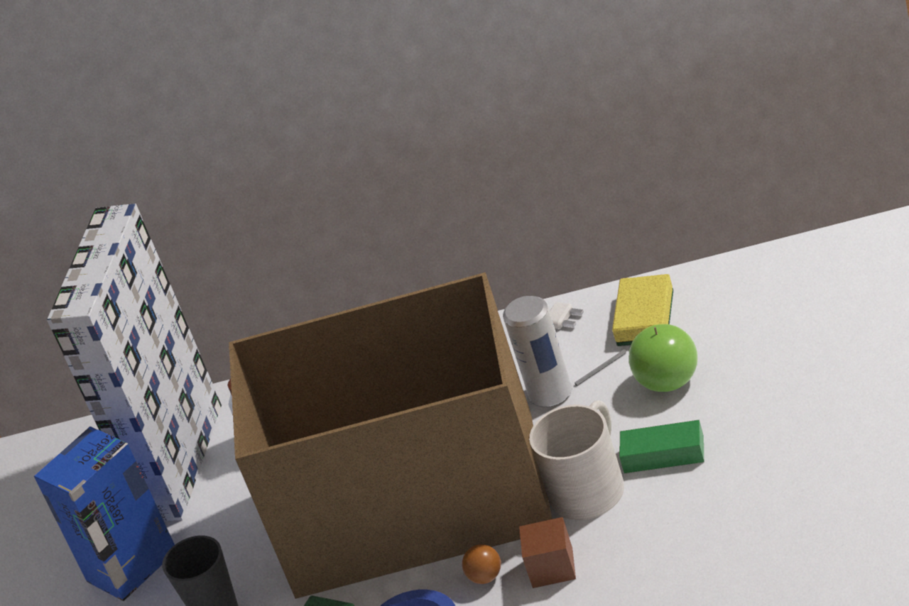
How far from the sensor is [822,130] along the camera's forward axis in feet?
10.841

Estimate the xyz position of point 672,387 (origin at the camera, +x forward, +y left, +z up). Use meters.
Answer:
(2.831, -0.250, -0.097)

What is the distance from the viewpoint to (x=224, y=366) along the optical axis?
3.469 m

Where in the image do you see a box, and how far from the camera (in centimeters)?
(661, 446), 275.2 centimeters

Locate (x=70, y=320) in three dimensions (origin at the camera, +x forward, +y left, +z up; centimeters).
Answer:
(271.7, 42.2, -1.9)

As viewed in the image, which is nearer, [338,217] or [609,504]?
[609,504]

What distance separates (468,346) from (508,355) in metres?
0.072

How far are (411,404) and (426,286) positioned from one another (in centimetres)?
57.1

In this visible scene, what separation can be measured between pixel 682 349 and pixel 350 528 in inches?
17.24

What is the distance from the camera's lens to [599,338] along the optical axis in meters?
2.964

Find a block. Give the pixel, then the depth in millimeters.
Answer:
[547,553], 2642 millimeters

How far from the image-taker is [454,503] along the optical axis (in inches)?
106.04

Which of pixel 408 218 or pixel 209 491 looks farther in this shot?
pixel 408 218

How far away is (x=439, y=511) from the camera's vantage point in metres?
2.698

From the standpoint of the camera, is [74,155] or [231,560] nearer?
[231,560]

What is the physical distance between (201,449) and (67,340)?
0.300 meters

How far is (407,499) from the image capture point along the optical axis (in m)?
2.683

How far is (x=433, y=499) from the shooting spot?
268.7 cm

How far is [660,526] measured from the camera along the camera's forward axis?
2697mm
